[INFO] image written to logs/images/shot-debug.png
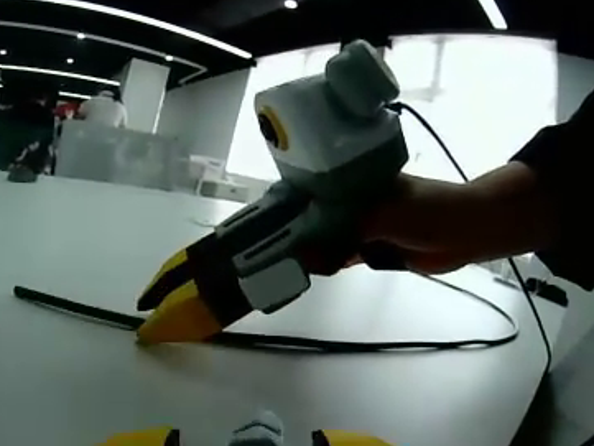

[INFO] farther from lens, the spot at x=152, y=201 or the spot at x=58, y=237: the spot at x=152, y=201
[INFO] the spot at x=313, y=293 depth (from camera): 0.397 metres
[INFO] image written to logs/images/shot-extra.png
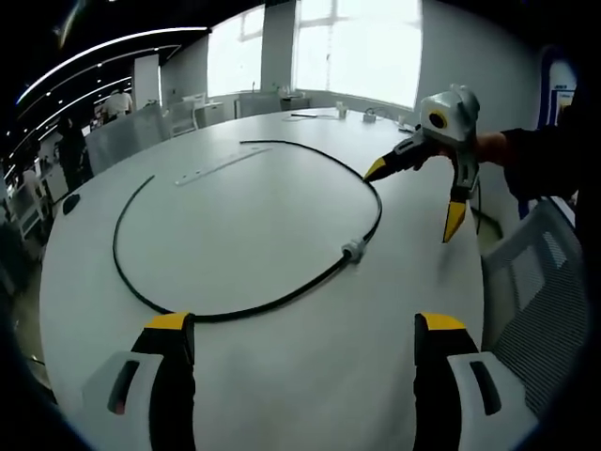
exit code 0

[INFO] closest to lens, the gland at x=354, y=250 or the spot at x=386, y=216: the gland at x=354, y=250
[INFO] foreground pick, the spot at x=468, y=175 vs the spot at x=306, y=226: the spot at x=468, y=175
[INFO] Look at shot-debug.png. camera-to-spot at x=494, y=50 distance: 2.477 metres
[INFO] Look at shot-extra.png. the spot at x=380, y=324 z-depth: 0.172 metres
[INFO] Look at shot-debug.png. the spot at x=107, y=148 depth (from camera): 1.099 metres
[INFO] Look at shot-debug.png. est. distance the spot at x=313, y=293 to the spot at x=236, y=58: 5.562 metres
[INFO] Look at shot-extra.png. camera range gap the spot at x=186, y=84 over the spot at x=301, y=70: 1.168 metres
